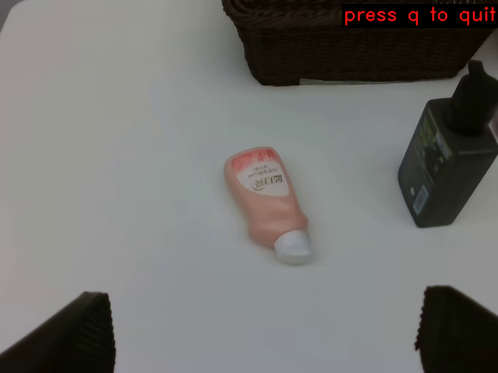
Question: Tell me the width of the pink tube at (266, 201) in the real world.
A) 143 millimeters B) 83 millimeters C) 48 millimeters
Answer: C)

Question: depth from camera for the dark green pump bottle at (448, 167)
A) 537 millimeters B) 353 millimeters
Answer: B)

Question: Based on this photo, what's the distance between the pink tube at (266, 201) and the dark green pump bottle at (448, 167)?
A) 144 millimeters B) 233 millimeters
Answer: A)

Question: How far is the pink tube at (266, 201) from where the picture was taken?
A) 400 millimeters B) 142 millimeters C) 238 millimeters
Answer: A)

